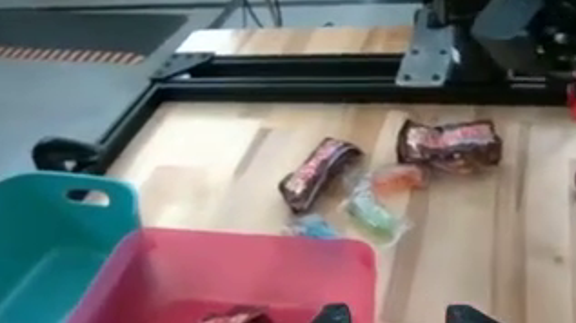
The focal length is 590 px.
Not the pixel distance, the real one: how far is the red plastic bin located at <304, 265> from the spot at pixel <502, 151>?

9.2 inches

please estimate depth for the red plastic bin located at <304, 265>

15.8 inches

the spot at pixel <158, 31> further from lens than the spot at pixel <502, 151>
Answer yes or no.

yes

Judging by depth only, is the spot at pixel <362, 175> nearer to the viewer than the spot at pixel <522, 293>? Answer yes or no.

no

